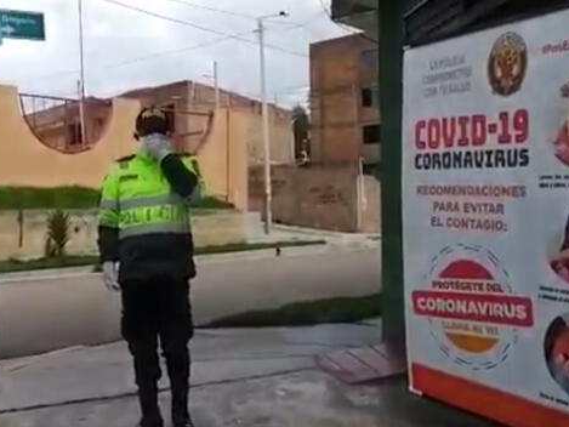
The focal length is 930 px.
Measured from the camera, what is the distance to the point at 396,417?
18.0ft

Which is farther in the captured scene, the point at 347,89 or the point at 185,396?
the point at 347,89

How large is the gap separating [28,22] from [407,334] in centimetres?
341

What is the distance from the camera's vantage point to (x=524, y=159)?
392cm

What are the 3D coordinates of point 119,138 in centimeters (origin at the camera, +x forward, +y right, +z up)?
(2530, -453, 205)

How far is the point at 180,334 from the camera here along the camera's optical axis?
504 centimetres

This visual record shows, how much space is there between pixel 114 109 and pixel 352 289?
43.3 feet

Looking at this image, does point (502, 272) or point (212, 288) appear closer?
point (502, 272)

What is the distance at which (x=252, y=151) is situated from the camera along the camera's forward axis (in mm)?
41726

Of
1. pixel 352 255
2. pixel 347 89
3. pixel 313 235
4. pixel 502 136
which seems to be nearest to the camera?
pixel 502 136

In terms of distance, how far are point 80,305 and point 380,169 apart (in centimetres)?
694

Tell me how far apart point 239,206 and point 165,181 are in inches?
966

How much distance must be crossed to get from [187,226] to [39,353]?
4.40 m

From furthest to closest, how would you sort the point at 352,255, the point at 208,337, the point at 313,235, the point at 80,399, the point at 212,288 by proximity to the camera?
the point at 313,235 → the point at 352,255 → the point at 212,288 → the point at 208,337 → the point at 80,399

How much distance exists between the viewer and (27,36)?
6.32 m

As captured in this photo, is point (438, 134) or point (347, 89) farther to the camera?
point (347, 89)

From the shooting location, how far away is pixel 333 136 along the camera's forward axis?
161 feet

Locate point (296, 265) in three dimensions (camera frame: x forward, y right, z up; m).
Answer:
(20.13, 0.26, -1.12)

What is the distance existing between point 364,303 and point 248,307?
5.23 feet

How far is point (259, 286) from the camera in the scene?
1503cm

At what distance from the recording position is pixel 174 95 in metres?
41.0

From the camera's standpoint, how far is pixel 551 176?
149 inches

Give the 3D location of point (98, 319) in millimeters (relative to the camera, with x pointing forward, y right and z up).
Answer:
(11165, -2252, -1288)
